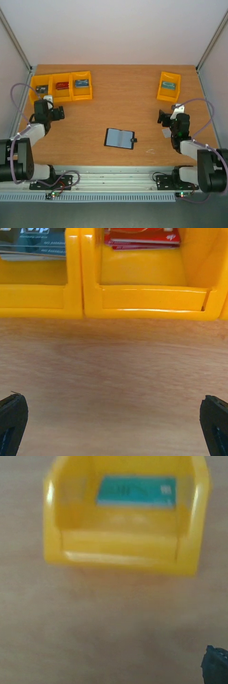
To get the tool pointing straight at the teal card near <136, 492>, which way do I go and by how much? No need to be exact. Right 7 centimeters, then up 2 centimeters
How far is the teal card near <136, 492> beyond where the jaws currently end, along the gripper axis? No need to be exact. 24 centimeters
